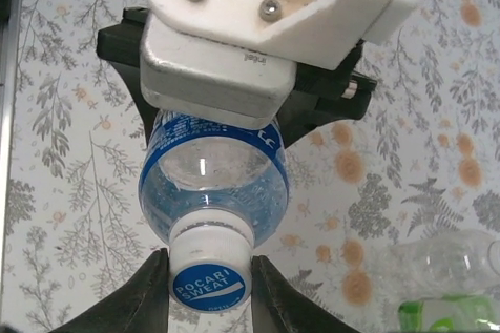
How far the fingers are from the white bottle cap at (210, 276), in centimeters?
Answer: 1.1 cm
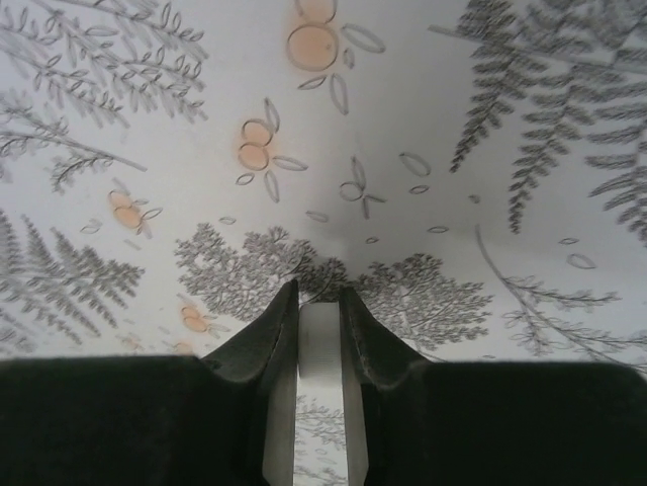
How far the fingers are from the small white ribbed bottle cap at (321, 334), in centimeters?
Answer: 1.8 cm
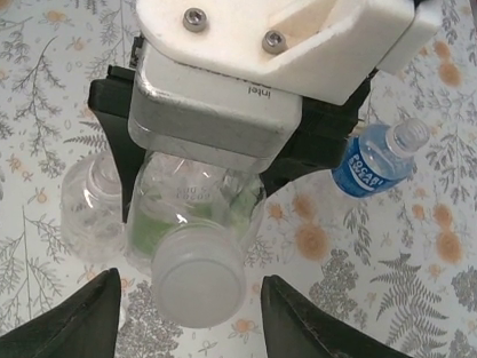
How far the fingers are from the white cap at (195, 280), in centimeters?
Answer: 0.4 cm
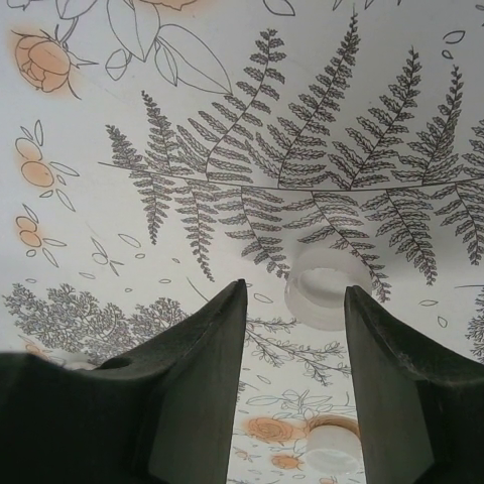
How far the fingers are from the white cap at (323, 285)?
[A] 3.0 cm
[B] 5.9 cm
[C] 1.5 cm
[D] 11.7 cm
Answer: [C] 1.5 cm
